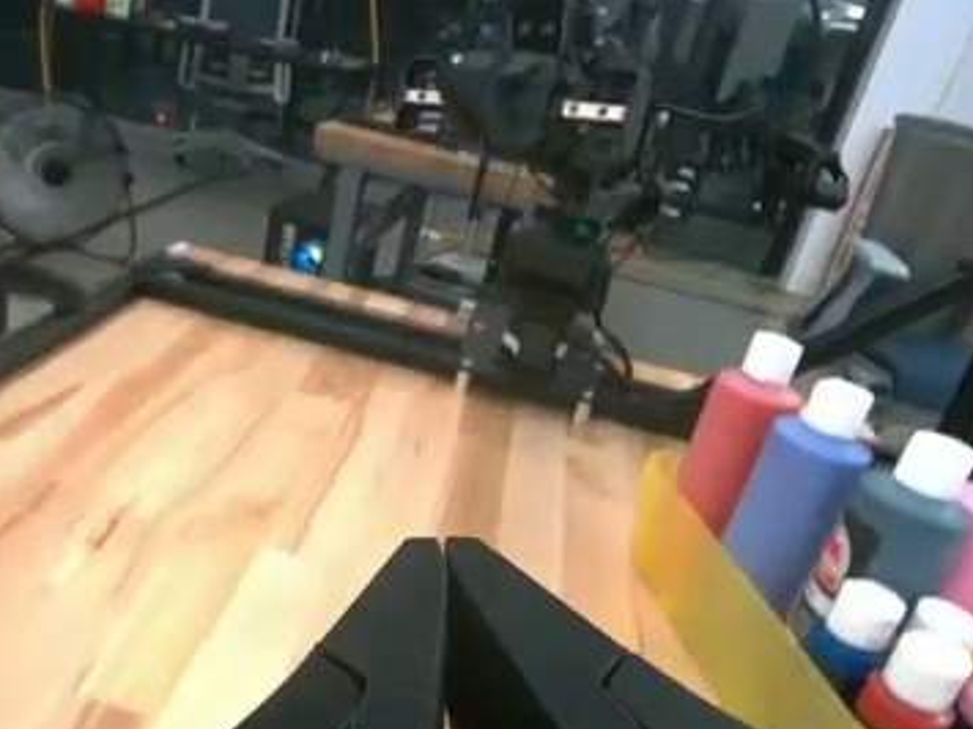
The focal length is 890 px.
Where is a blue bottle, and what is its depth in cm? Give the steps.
Pixel: (812, 467)
Edges: (751, 578), (853, 387)
Size in the image = √((853 - 751)² + (578 - 387)²) = 217 px
Real size ≈ 11.1 cm
Depth = focal length · real size / size in the image = 890 · 11.1 / 217 = 45.5 cm
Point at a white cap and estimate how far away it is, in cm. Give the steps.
Pixel: (927, 672)
Edges: (910, 706), (943, 640)
Size in the image = √((943 - 910)² + (706 - 640)²) = 74 px
Real size ≈ 3.1 cm
Depth = focal length · real size / size in the image = 890 · 3.1 / 74 = 37.3 cm
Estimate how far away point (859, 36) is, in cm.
444.5
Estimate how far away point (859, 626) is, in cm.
39.3
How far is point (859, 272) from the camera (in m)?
2.297
